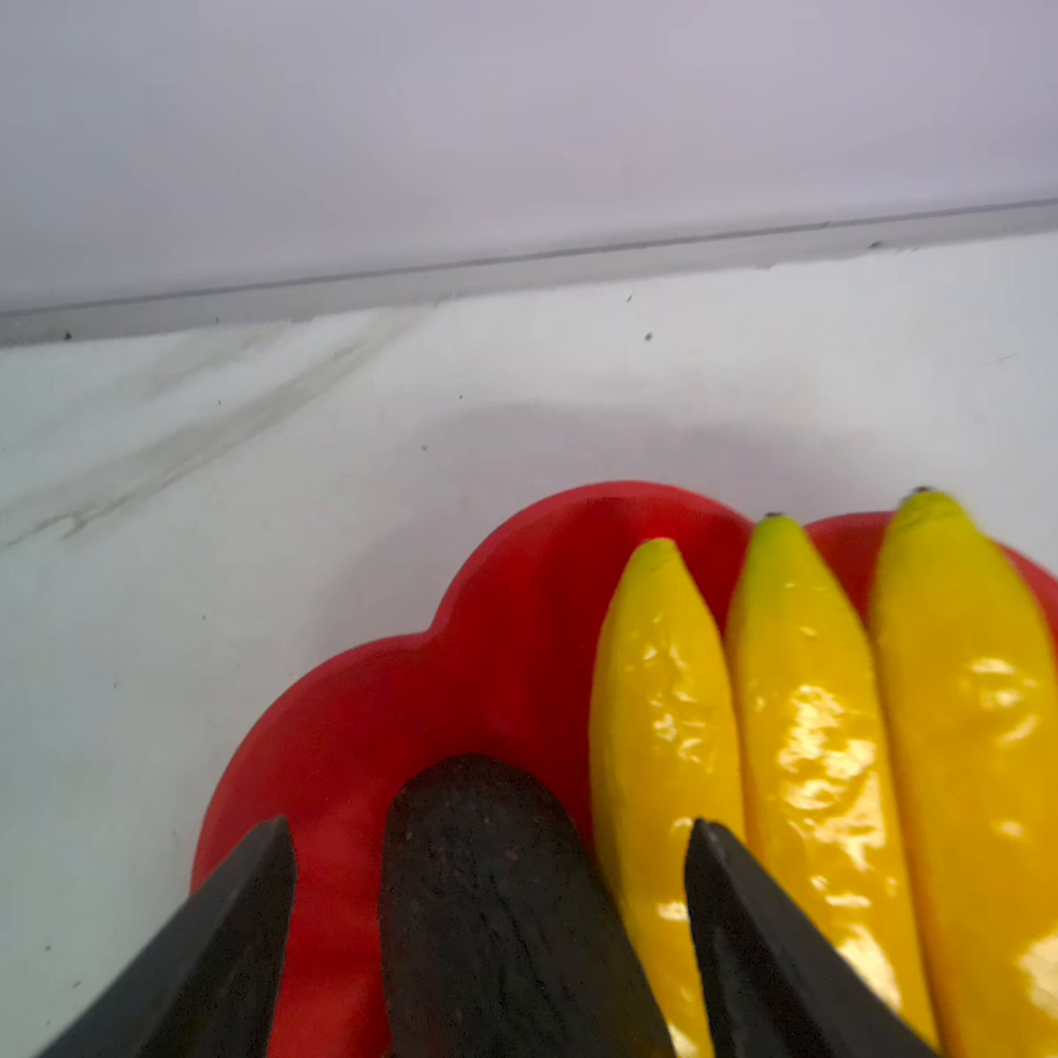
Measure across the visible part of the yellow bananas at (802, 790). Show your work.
Actual span ≈ 3.0 cm
Endpoints: (746, 800), (893, 775)
Apparent span = √((893 − 746)² + (800 − 775)²) = 149 px
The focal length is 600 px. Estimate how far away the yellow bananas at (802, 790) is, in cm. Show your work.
Depth = focal length × actual span / apparent span = 600 × 3.0 / 149 = 12.1 cm
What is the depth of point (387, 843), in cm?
14.3
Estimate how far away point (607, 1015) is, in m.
0.11
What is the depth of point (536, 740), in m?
0.16
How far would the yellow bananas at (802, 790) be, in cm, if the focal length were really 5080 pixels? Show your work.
Depth = focal length × actual span / apparent span = 5080 × 3.0 / 149 = 102.3 cm
